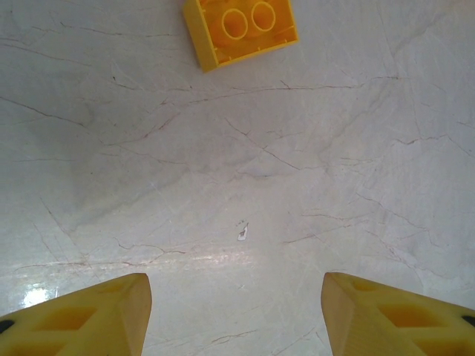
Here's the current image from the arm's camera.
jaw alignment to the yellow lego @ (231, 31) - left by 1 millimetre / up by 75 millimetres
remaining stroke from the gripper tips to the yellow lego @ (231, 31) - 83 millimetres
